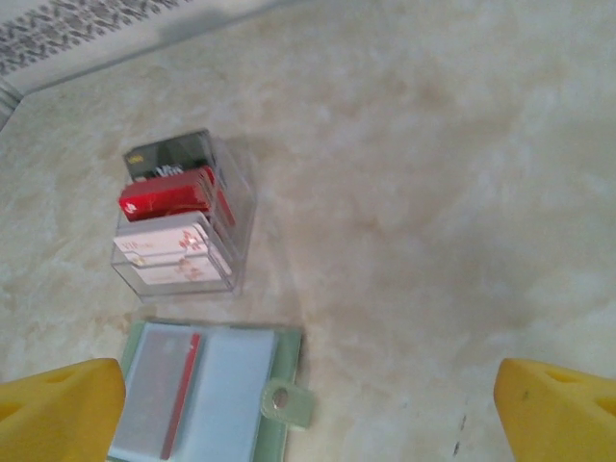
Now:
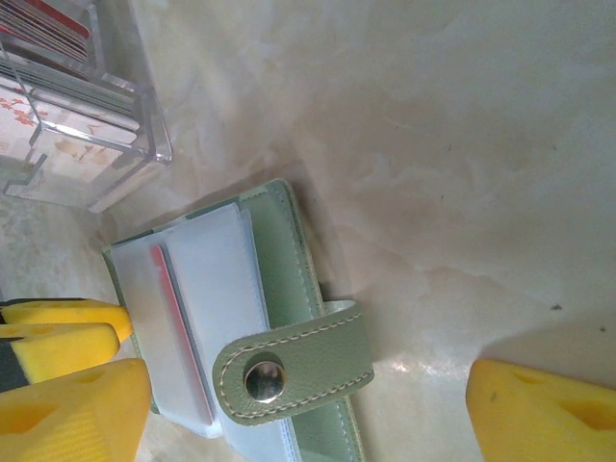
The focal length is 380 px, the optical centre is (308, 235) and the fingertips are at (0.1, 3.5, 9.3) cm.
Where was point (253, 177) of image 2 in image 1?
[291, 322]
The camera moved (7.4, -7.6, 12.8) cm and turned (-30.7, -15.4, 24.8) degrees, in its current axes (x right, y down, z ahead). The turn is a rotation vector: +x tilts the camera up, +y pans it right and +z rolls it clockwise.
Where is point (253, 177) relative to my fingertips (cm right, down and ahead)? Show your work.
Same point in image 1: (291, 322)
Lens distortion: small
With the camera's turn undone = (291, 322) rotated by (30.7, 15.4, -24.8) degrees = (389, 93)
Shift in x = 389 − 253 = 136 px
Pixels from centre = 389 − 308 = 81 px
Depth = (focal length × move right − pixels from centre × move ahead) / shift = (380 × 7.4 − 81 × 12.8) / 136 = (2812 − 1036.8) / 136 = 1775.2 / 136 = 13.1 cm
Right of the camera = (x − centre x) × depth / focal length = (253 − 308) × 13.1 / 380 = -1.9 cm
Down from the camera = (y − centre y) × depth / focal length = (177 − 235) × 13.1 / 380 = -2.0 cm
From the fingertips = (right, down, depth) − fingertips = (-1.9, -2.0, 13.1) − (0.1, 3.5, 9.3) = (-2.0, -5.5, 3.8) cm
Is that point where the fingertips would close? no
